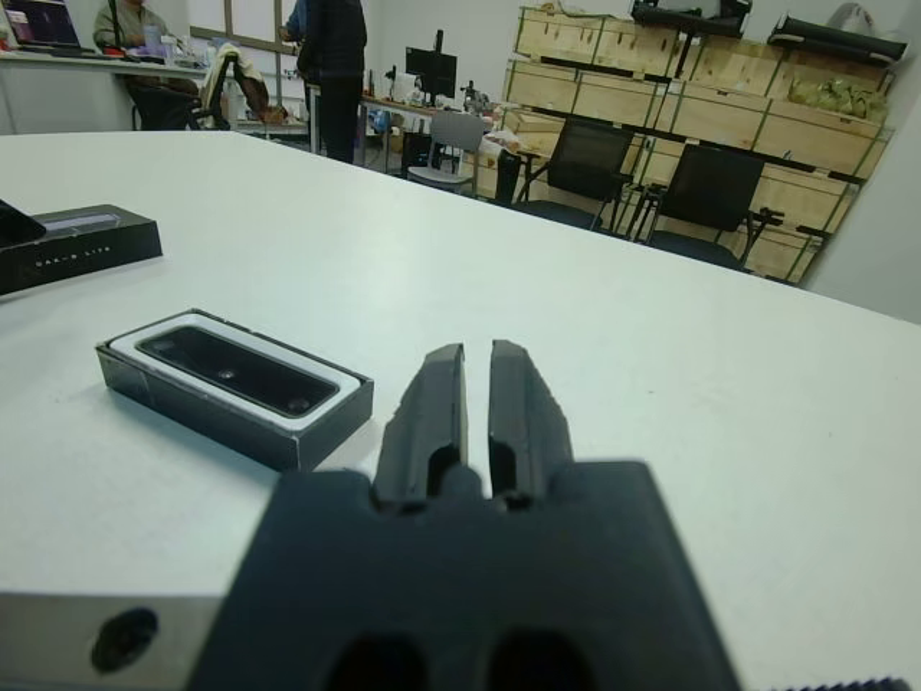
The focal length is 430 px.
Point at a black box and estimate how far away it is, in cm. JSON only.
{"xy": [235, 418], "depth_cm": 16.0}
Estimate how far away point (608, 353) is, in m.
0.304
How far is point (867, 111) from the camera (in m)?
2.275
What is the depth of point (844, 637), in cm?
14.7
